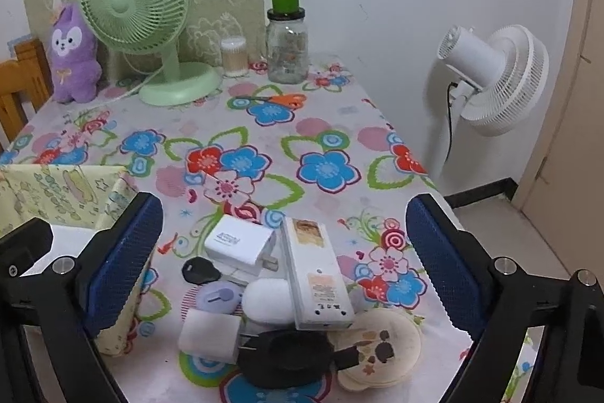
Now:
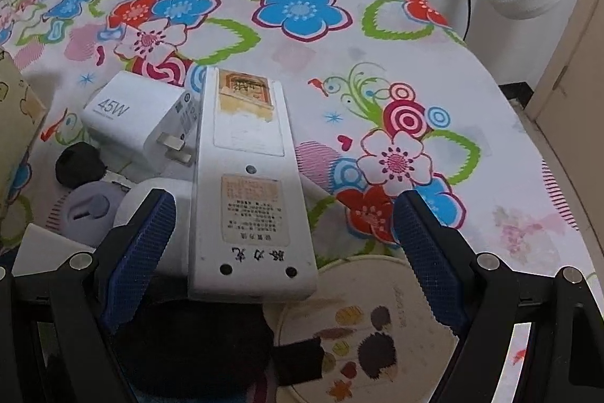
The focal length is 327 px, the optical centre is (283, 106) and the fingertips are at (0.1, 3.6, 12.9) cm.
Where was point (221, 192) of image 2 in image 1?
[309, 282]
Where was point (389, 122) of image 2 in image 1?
[384, 242]
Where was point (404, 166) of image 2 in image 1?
[393, 265]
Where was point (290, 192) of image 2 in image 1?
[338, 281]
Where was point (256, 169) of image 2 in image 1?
[321, 271]
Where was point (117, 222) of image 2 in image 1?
[245, 302]
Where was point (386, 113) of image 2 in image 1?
[382, 237]
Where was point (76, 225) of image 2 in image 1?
[212, 305]
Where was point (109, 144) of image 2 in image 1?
[221, 259]
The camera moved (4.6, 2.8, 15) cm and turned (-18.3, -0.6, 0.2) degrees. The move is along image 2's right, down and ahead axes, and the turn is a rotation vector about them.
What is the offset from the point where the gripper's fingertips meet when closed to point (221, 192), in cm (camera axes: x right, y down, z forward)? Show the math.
Same point in image 1: (309, 282)
Lens distortion: noticeable, but triangulation still works here
Corrected for the turn = (309, 282) rotated by (18.3, 0.6, -0.2) degrees = (310, 164)
Shift in x = 310 − 221 = 89 px
Pixels from centre = 310 − 283 = 27 px
Depth = (focal length × move right − pixels from centre × move ahead) / shift = (327 × 4.6 − 27 × 15) / 89 = (1504.2 − 405) / 89 = 1099.2 / 89 = 12.4 cm
Right of the camera ≈ -2.5 cm
Down from the camera ≈ 3.4 cm
From the fingertips = (right, down, depth) − fingertips = (-2.5, 3.4, 12.4) − (0.1, 3.6, 12.9) = (-2.6, -0.2, -0.5) cm
Between the fingers? maybe
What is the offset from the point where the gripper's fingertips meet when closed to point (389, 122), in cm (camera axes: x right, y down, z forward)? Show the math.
Same point in image 1: (384, 242)
Lens distortion: too large to triangulate
Depth ≈ 18.1 cm
Right of the camera ≈ 6.1 cm
Down from the camera ≈ 0.9 cm
From the fingertips = (right, down, depth) − fingertips = (6.1, 0.9, 18.1) − (0.1, 3.6, 12.9) = (6.0, -2.7, 5.2) cm
Between the fingers? no
